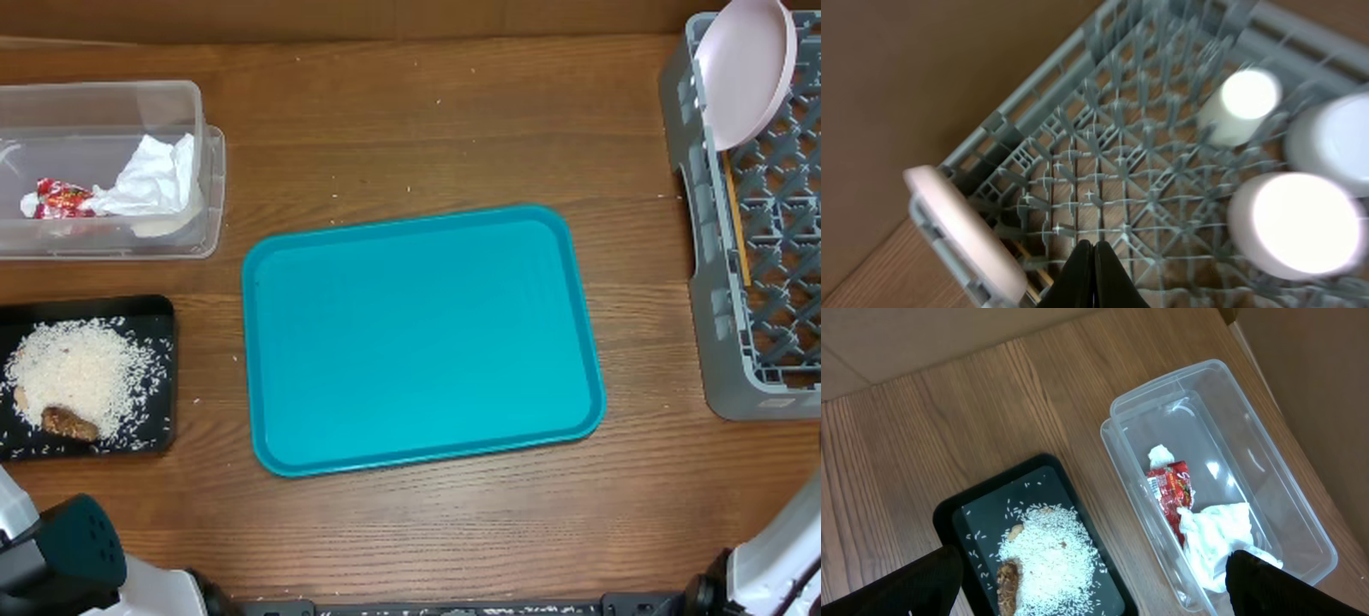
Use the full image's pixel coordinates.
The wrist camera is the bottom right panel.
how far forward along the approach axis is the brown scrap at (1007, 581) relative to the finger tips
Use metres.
0.192
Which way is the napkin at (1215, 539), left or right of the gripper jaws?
right
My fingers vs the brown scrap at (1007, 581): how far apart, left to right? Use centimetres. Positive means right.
-11.8
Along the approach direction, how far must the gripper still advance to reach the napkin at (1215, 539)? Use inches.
9.7
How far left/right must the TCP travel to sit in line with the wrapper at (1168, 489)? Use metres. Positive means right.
0.103
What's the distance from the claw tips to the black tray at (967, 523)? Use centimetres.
36.0
